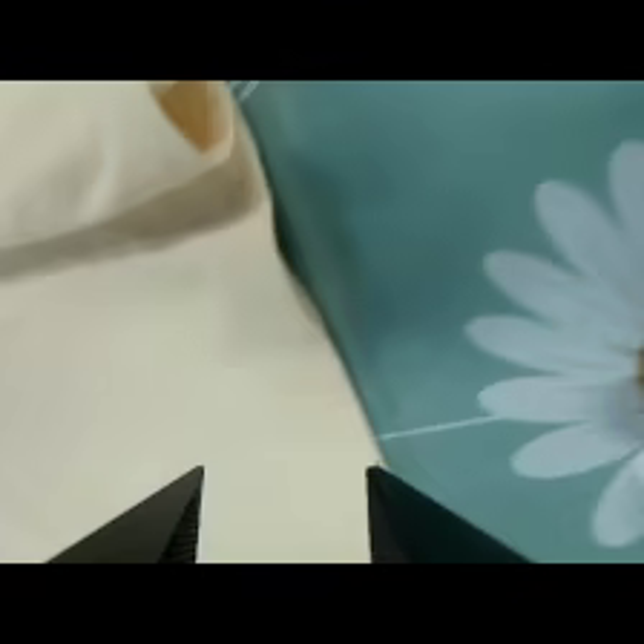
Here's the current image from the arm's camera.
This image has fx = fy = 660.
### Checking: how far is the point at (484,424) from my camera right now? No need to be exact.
21 cm

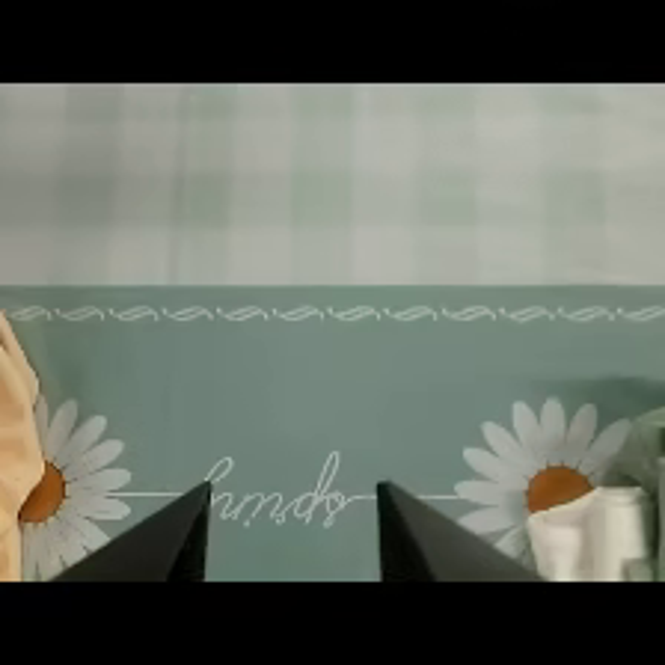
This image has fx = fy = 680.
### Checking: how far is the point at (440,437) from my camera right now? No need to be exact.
42 cm

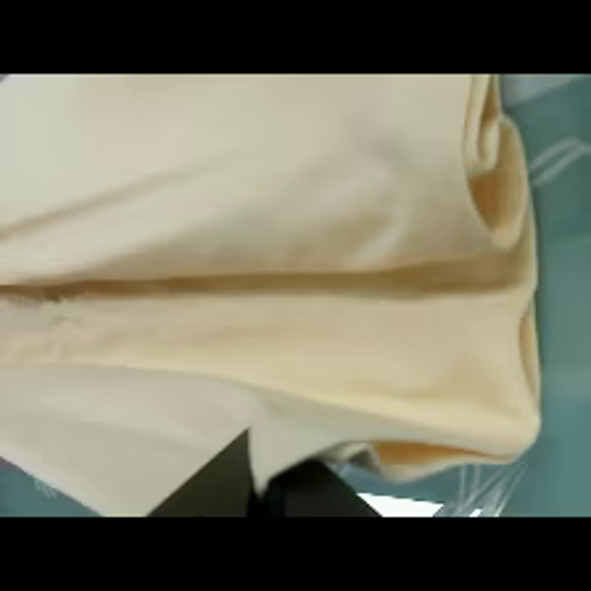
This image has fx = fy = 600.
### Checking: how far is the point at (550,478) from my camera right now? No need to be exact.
22 cm

